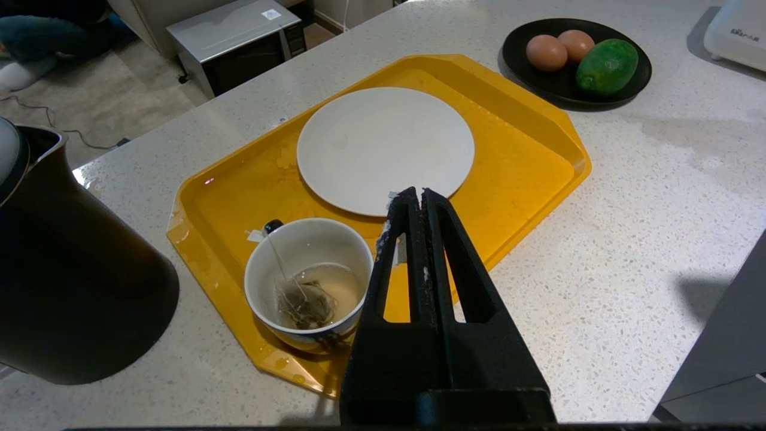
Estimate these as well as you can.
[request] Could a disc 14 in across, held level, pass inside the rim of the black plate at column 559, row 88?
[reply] no
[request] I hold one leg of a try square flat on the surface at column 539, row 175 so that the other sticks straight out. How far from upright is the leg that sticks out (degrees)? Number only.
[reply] 1
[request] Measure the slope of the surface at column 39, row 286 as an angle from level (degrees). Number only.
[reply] 88
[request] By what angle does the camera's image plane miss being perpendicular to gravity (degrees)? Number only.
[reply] 35
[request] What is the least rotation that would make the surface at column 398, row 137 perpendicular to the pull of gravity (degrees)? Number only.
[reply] 2
